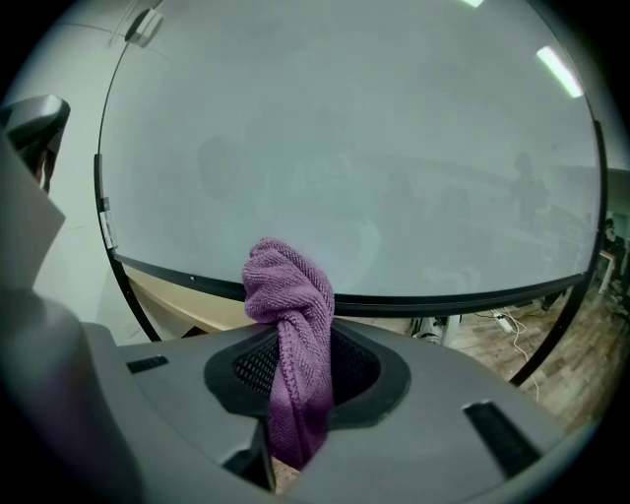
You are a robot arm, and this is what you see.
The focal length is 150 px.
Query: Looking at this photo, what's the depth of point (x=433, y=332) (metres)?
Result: 0.649 m.
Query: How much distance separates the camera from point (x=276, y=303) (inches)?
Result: 3.5 in.
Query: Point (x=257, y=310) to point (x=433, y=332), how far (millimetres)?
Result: 1020 mm.
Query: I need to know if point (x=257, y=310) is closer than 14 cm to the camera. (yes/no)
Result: Yes.
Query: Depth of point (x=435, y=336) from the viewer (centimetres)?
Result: 64.0 cm.
